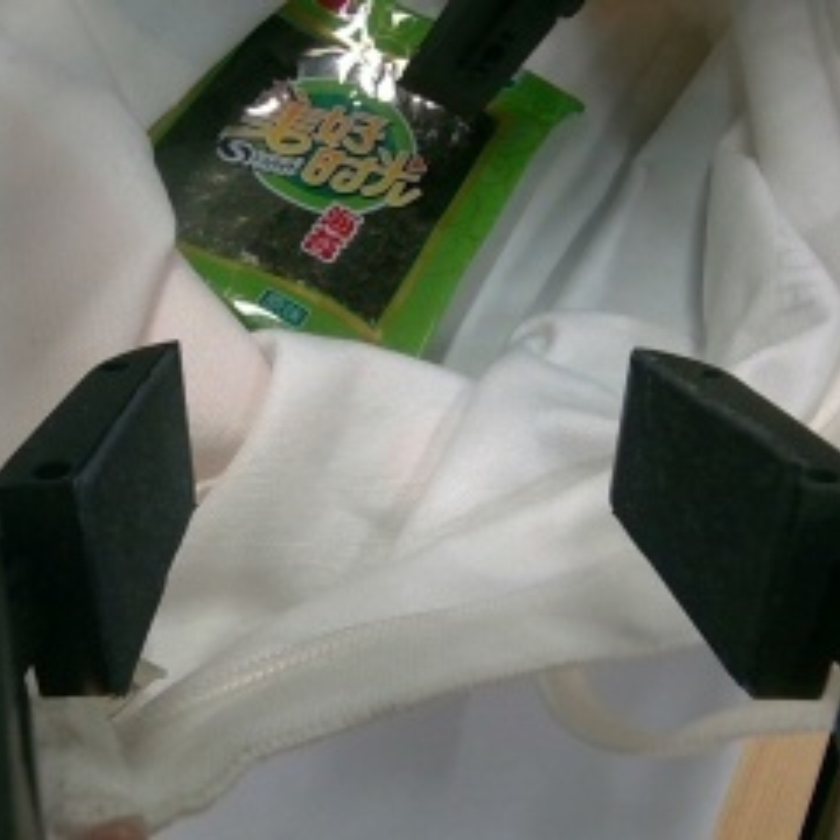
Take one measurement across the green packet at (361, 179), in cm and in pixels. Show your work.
Real span ≈ 9.4 cm
Edge pixels: (207, 80), (474, 252)
Span in pixels = sqrt((474 - 207)^2 + (252 - 80)^2) = 318 px
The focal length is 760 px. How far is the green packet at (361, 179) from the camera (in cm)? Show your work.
Depth = focal length * real span / span in pixels = 760 * 9.4 / 318 = 22.5 cm
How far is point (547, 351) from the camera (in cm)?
19.1
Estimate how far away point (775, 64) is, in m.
0.21
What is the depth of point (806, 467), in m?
0.07
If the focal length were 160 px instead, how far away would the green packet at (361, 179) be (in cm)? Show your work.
Depth = focal length * real span / span in pixels = 160 * 9.4 / 318 = 4.7 cm
